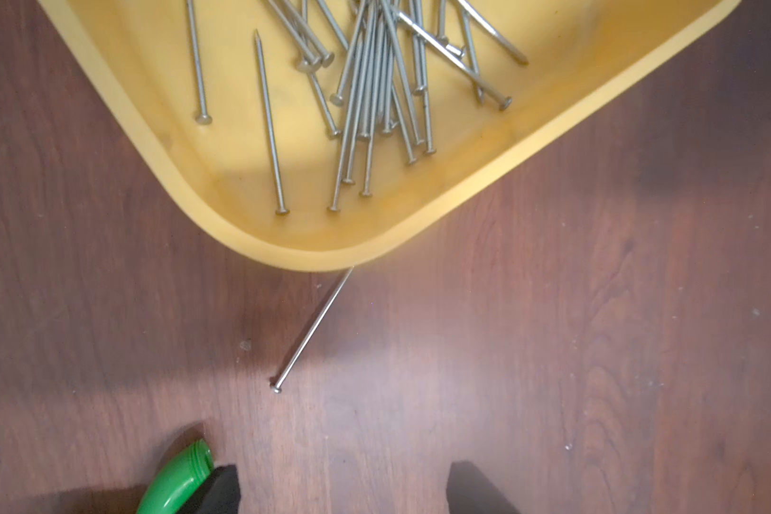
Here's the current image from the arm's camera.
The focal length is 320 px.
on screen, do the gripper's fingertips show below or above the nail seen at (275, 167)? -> Below.
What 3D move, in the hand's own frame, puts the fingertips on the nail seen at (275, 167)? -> Left 3.3 cm / up 7.0 cm / forward 9.8 cm.
